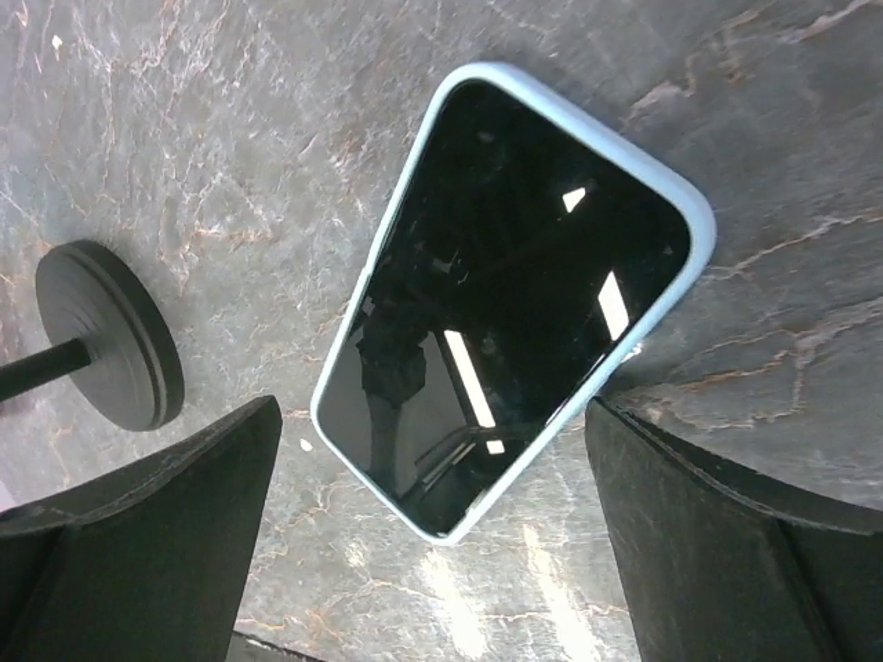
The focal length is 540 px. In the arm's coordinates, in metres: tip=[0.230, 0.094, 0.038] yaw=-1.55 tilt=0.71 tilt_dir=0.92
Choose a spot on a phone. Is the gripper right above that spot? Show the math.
Phone: at (538, 242)
Going straight down, the gripper lands at: (466, 379)
Gap right in the picture ≈ 0.020 m
Gap up in the picture ≈ 0.046 m
Picture right, in the arm's axes = (cos(yaw), sin(yaw)) = (cos(-1.55), sin(-1.55)) = (0.021, -1.000)
Picture up, in the arm's axes = (-sin(yaw), cos(yaw)) = (1.000, 0.021)
Move = gap right × picture right + gap up × picture up = 0.020 × (0.021, -1.000) + 0.046 × (1.000, 0.021) = (0.046, -0.019) m
Target = tip + move = (0.230, 0.094) + (0.046, -0.019) = (0.276, 0.075) m
Length of the move = √(0.046² + (-0.019)²) = 0.050 m
Lined up (within 0.02 m)? 0.050 ≥ 0.02, so no
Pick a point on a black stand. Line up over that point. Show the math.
Black stand: at (108, 334)
Going straight down, the gripper lands at: (466, 379)
Gap right in the picture ≈ -0.204 m
Gap up in the picture ≈ -0.035 m (measured in the arm's xy plane; from this camera angle, the point appears above the landing spot)
Picture right, in the arm's axes = (cos(yaw), sin(yaw)) = (cos(-1.55), sin(-1.55)) = (0.021, -1.000)
Picture up, in the arm's axes = (-sin(yaw), cos(yaw)) = (1.000, 0.021)
Move = gap right × picture right + gap up × picture up = -0.204 × (0.021, -1.000) + (-0.035) × (1.000, 0.021) = (-0.039, 0.203) m
Target = tip + move = (0.230, 0.094) + (-0.039, 0.203) = (0.191, 0.297) m
Length of the move = √((-0.039)² + 0.203²) = 0.207 m
Lined up before the move (within 0.02 m)? 0.207 ≥ 0.02, so no
